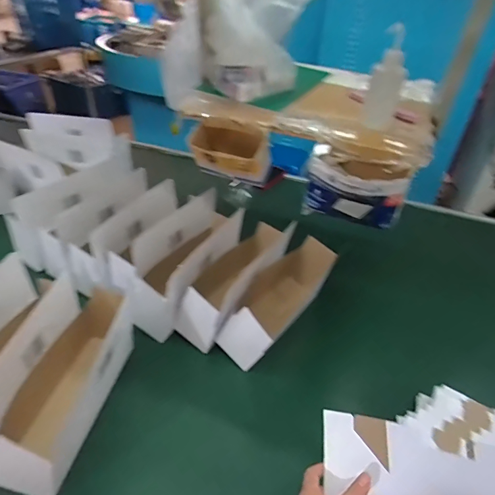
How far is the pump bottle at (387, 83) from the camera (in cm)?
67.2
